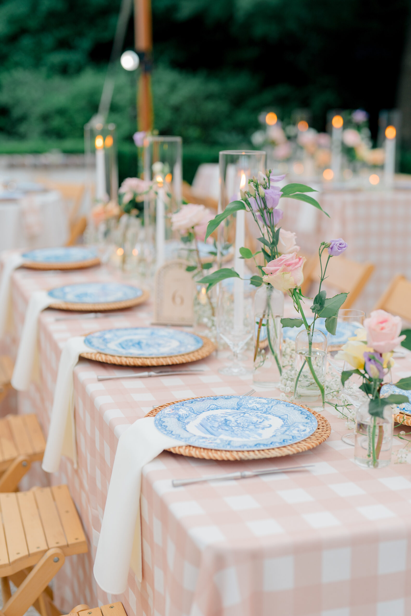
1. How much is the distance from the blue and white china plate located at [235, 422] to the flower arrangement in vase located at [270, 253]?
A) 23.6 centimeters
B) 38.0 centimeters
B
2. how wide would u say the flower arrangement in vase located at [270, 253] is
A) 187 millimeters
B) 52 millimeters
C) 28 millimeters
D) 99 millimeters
A
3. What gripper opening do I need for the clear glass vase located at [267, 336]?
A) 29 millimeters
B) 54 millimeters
B
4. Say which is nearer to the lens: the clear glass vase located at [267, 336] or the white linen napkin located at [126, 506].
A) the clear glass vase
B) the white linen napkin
B
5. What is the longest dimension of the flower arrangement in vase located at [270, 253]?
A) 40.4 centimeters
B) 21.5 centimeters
A
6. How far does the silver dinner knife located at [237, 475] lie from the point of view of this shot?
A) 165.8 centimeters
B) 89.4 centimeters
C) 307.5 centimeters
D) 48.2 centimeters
A
